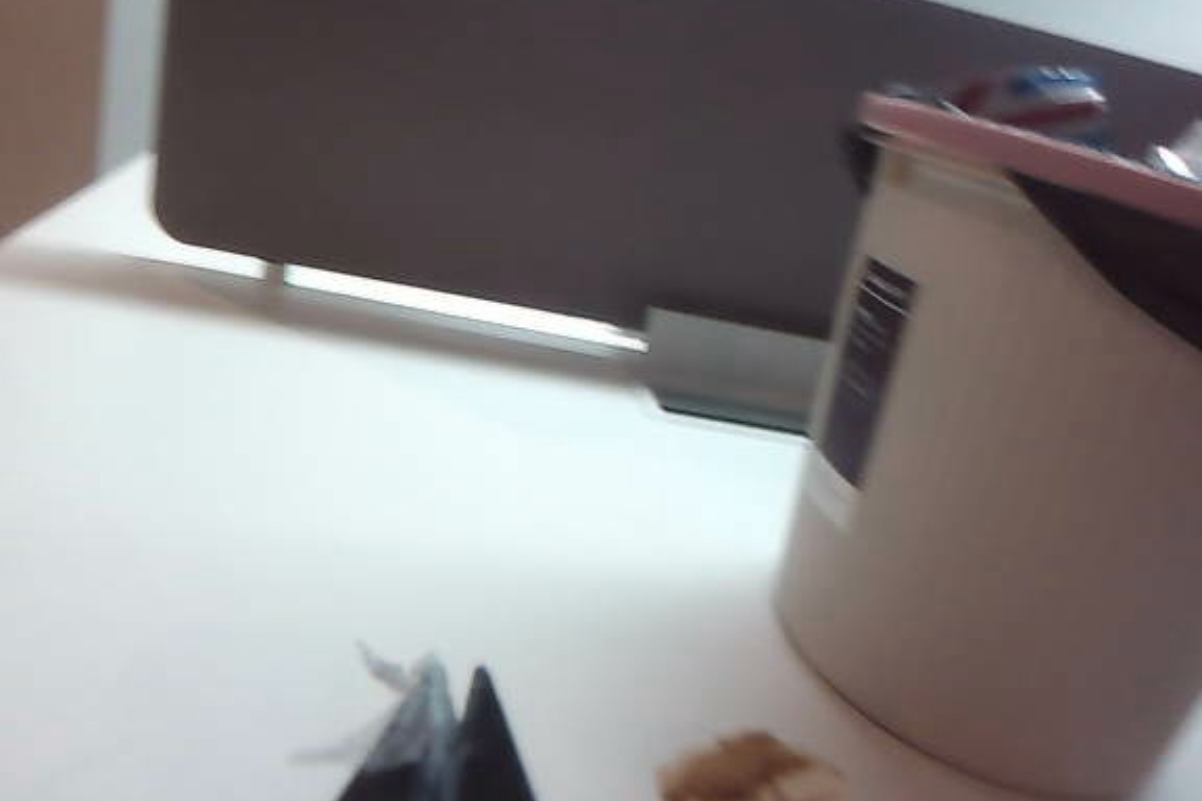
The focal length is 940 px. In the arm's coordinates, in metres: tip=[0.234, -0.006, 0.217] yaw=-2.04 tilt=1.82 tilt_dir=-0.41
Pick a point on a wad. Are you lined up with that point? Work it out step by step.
Wad: pixel (754, 787)
Where the gripper would land if lowered straight down: below the picture
Error right in the picture ≈ 0.117 m
Error up in the picture ≈ 0.196 m
Picture right, in the arm's axes = (cos(yaw), sin(yaw)) = (cos(-2.04), sin(-2.04)) = (-0.452, -0.892)
Picture up, in the arm's axes = (-sin(yaw), cos(yaw)) = (0.892, -0.452)
Move = error right × picture right + error up × picture up = 0.117 × (-0.452, -0.892) + 0.196 × (0.892, -0.452) = (0.122, -0.193) m
Goal = tip + move = (0.234, -0.006) + (0.122, -0.193) = (0.356, -0.199) m
Length of the move = √(0.122² + (-0.193)²) = 0.228 m
Lined up (within 0.02 m)? 0.228 ≥ 0.02, so no
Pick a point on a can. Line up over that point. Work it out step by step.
Can: pixel (1015, 532)
Where the gripper would land if lowered straight down: below the picture
Error right in the picture ≈ 0.212 m
Error up in the picture ≈ 0.262 m
Picture right, in the arm's axes = (cos(yaw), sin(yaw)) = (cos(-2.04), sin(-2.04)) = (-0.452, -0.892)
Picture up, in the arm's axes = (-sin(yaw), cos(yaw)) = (0.892, -0.452)
Move = error right × picture right + error up × picture up = 0.212 × (-0.452, -0.892) + 0.262 × (0.892, -0.452) = (0.138, -0.308) m
Goal = tip + move = (0.234, -0.006) + (0.138, -0.308) = (0.372, -0.314) m
Length of the move = √(0.138² + (-0.308)²) = 0.338 m
Already lined up (within 0.02 m)? 0.338 ≥ 0.02, so no
